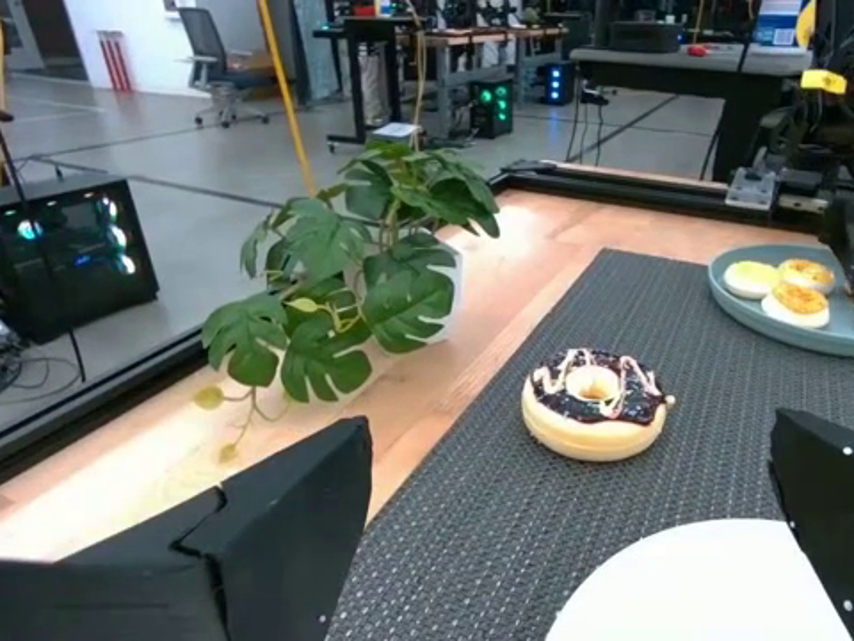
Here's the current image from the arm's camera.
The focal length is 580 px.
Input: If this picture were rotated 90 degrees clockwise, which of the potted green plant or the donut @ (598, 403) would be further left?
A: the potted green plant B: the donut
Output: B
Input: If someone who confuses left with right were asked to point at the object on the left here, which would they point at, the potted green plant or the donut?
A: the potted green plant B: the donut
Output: B
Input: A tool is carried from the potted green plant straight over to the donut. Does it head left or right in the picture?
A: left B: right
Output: B
